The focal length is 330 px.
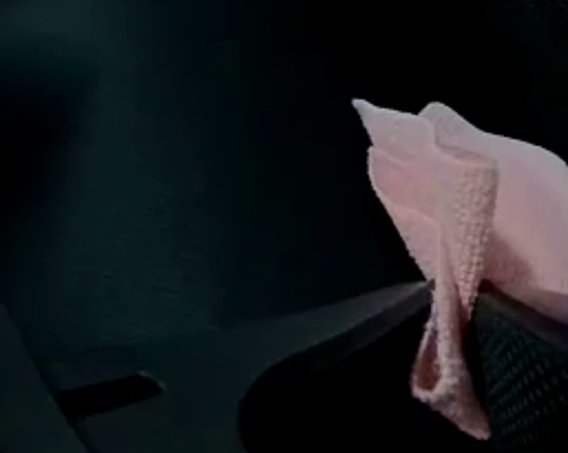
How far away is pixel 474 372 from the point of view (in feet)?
0.338

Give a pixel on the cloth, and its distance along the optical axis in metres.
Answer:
(465, 230), 0.095 metres

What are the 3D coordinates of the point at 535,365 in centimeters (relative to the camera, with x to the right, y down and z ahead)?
(5.6, 4.0, 6.9)

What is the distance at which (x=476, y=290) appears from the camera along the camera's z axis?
0.315 feet

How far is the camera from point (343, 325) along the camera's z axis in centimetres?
8.6

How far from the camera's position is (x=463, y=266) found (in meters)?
0.097

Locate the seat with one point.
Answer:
[120, 122]

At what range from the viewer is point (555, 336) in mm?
61

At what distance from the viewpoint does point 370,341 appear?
0.084 metres

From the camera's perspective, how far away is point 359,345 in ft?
0.269

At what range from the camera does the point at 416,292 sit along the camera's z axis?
0.330ft

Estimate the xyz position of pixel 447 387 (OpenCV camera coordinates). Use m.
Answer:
(0.048, 0.057, 0.105)
